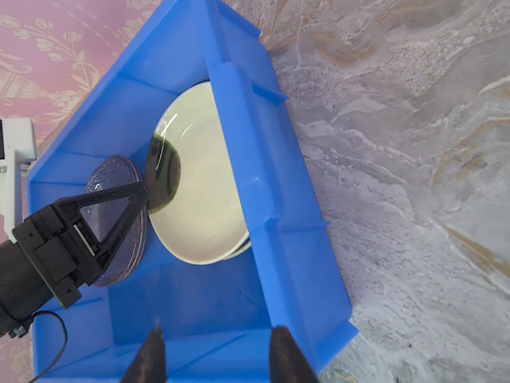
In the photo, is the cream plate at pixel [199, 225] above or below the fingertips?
above

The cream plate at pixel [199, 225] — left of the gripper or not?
yes

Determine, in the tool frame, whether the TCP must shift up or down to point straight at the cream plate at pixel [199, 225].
down

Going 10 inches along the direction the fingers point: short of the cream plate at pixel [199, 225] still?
no

